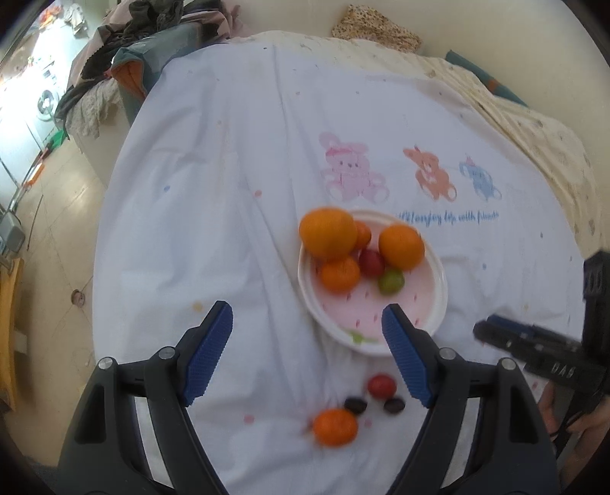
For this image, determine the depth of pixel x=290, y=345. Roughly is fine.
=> about 221 millimetres
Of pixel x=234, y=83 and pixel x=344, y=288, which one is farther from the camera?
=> pixel x=234, y=83
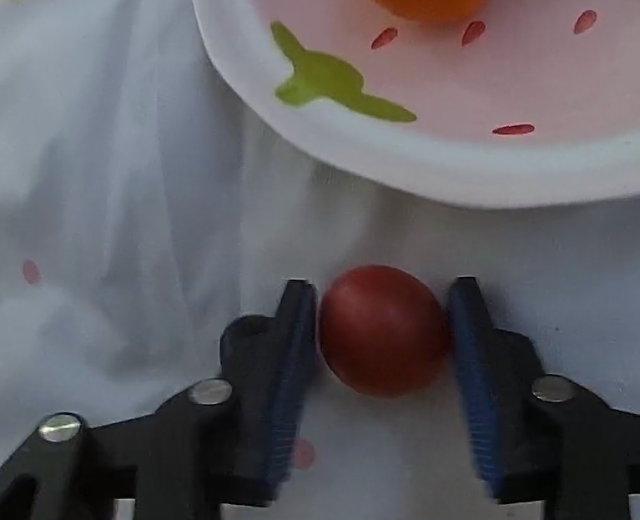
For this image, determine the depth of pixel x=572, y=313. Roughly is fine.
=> about 111 millimetres
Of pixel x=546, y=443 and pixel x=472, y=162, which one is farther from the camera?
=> pixel x=472, y=162
